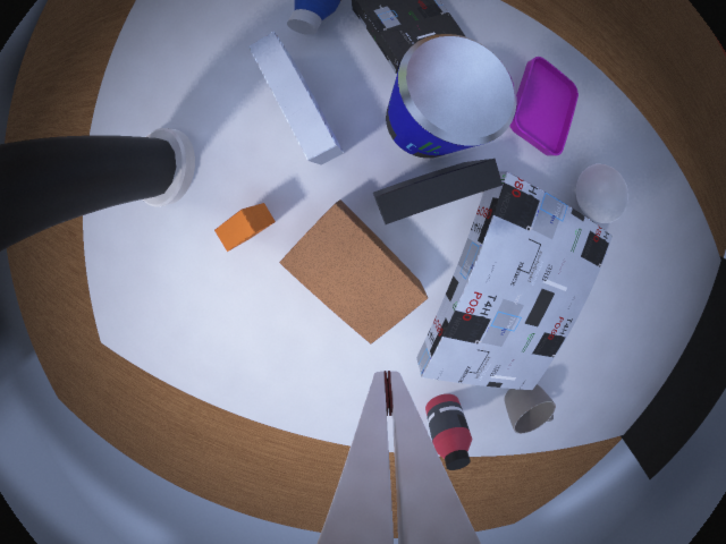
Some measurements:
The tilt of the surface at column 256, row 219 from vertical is 0 degrees.
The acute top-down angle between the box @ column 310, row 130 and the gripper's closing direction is 64 degrees.
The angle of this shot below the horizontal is 70 degrees.
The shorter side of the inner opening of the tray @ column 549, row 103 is 65 mm.
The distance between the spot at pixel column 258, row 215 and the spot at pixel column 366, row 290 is 118 mm.
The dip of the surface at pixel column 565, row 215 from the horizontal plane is 0 degrees.
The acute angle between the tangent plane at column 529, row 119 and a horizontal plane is 0 degrees.
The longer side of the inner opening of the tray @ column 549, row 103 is 100 mm.
